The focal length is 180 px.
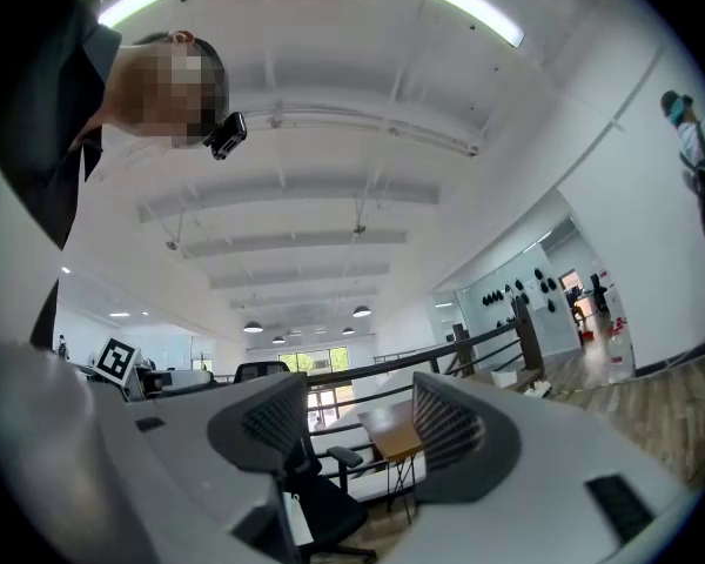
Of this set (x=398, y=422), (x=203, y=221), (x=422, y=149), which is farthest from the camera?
(x=203, y=221)

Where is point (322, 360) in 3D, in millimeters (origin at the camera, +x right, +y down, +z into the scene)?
(-1192, 3079, 6614)

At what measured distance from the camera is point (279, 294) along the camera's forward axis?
5679 millimetres

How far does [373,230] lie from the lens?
157.47 inches

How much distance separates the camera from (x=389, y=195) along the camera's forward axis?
9.524ft

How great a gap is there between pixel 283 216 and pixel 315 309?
14.453ft

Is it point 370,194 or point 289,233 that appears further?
point 289,233

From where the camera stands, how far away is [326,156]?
2224 millimetres

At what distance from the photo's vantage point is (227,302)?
5.421m

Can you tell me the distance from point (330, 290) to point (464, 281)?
14.029ft

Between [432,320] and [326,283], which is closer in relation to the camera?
[432,320]

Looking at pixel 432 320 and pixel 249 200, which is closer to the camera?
pixel 249 200

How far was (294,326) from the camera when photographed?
7.114 meters

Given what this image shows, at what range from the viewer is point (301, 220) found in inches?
131.81

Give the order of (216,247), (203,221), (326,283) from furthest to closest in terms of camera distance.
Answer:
(326,283) > (216,247) > (203,221)

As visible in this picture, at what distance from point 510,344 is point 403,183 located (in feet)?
9.559

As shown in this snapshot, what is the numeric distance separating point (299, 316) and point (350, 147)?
246.63 inches

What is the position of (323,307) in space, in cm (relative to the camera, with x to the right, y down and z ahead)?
(-114.2, 99.8, 693.6)

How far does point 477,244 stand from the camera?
2.361 metres

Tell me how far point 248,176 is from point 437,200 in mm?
3345

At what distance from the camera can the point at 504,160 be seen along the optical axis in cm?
163.5

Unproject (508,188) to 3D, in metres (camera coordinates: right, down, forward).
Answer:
(2.028, -1.237, 1.705)

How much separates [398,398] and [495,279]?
3.752 metres
